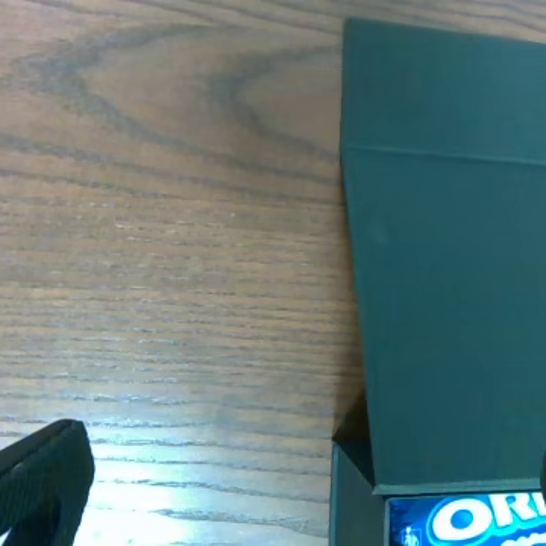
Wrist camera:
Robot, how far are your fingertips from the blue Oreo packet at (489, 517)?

7.7 inches.

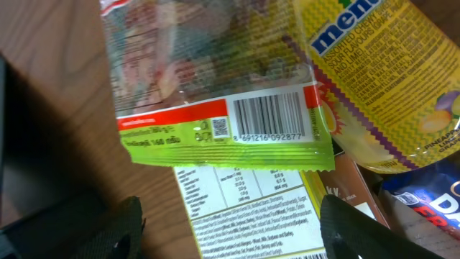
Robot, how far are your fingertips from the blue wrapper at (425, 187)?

4.0 inches.

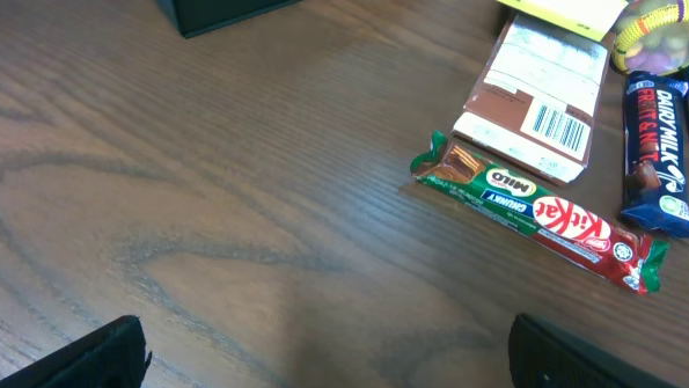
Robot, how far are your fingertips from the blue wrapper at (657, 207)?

8.7 inches.

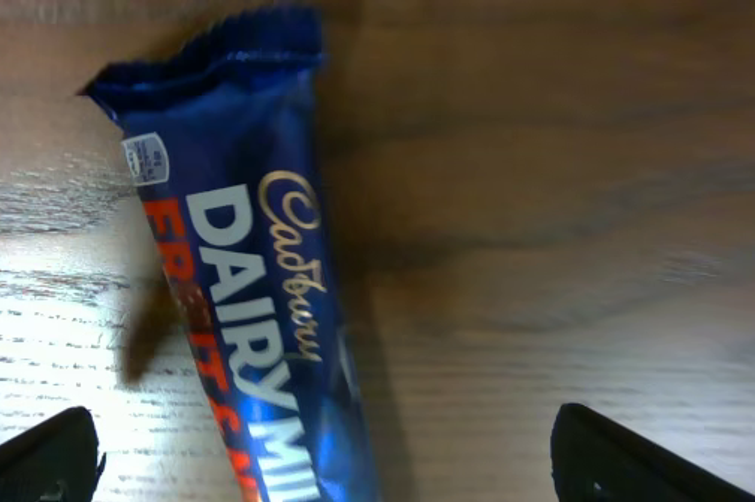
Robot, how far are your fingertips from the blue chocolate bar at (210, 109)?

2.5 inches.

